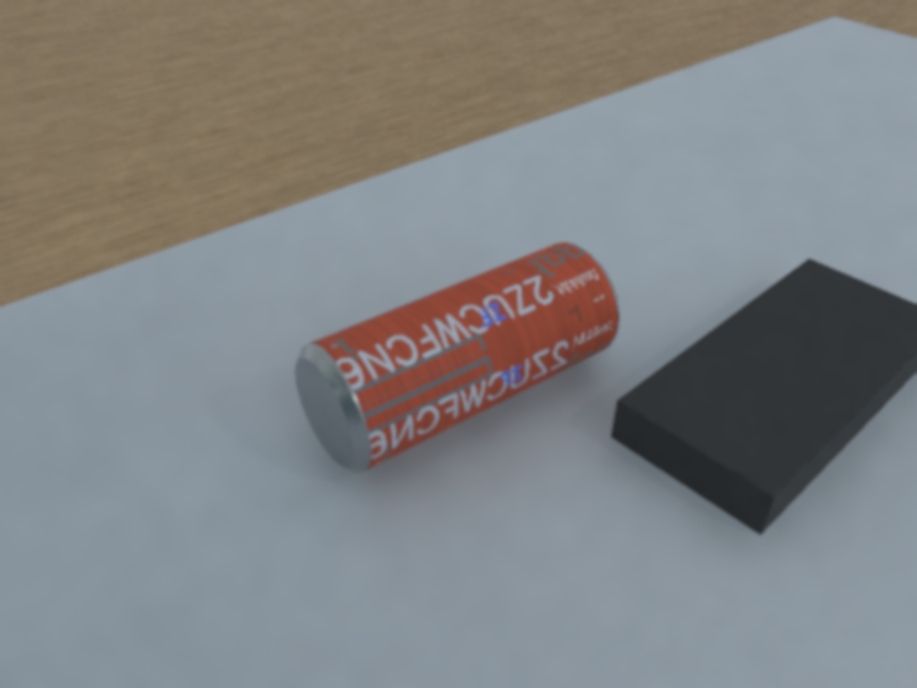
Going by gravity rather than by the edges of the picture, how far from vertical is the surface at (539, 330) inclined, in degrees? 32
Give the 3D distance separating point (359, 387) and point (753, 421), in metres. 0.15
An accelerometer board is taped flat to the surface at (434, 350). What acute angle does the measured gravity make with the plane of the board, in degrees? 55
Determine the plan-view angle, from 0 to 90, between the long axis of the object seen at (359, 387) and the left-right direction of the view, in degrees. 36
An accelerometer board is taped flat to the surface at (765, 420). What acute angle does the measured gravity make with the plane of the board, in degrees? 90
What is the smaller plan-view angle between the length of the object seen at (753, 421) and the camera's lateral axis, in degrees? 43
